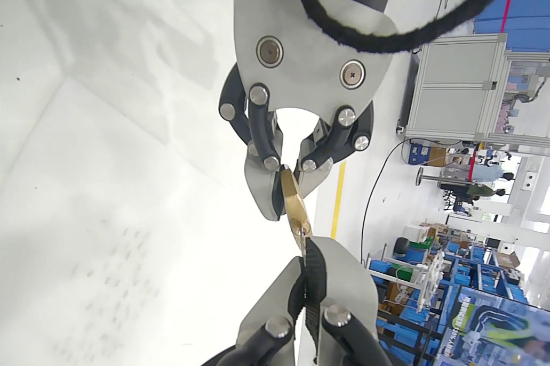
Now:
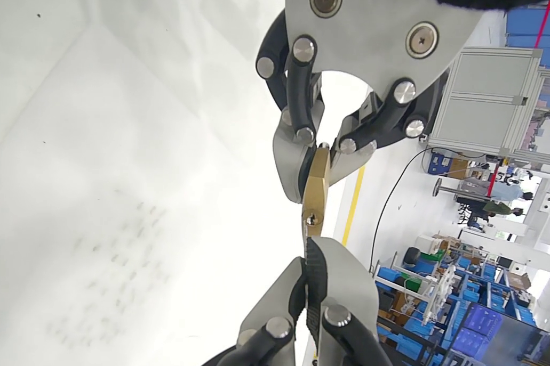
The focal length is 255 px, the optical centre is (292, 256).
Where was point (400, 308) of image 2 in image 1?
[394, 298]
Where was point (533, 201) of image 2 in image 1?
[515, 181]
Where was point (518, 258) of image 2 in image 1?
[506, 238]
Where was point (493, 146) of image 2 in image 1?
[468, 132]
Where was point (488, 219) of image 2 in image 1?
[473, 202]
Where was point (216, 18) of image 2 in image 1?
[177, 58]
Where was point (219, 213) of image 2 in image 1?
[199, 229]
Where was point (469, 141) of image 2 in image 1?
[444, 129]
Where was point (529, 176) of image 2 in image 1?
[509, 157]
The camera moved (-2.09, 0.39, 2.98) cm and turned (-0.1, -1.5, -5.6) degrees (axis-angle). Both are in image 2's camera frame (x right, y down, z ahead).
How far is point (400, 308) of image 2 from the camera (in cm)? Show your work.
In image 1: (394, 298)
Lens distortion: small
Corrected for the turn = (394, 298) rotated by (0.1, 1.5, 5.6) degrees = (397, 308)
Parallax in x = 397 - 400 = -3 px, too small to triangulate
Depth ≈ 290.2 cm
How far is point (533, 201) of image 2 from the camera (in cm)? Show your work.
In image 1: (515, 181)
Lens distortion: too large to triangulate
Depth ≈ 515.5 cm
